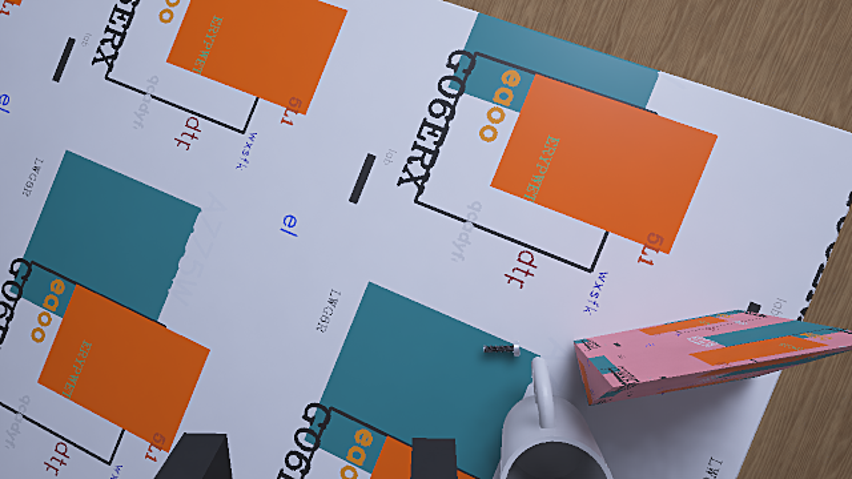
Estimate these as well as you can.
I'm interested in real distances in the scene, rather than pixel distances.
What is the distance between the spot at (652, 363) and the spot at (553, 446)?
15 cm

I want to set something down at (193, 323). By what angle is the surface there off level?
0°

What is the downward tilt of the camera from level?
80°

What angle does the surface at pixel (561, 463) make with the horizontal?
0°

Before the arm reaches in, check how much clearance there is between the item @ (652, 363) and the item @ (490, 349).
4 cm

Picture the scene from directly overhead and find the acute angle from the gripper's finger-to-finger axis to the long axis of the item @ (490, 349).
4°

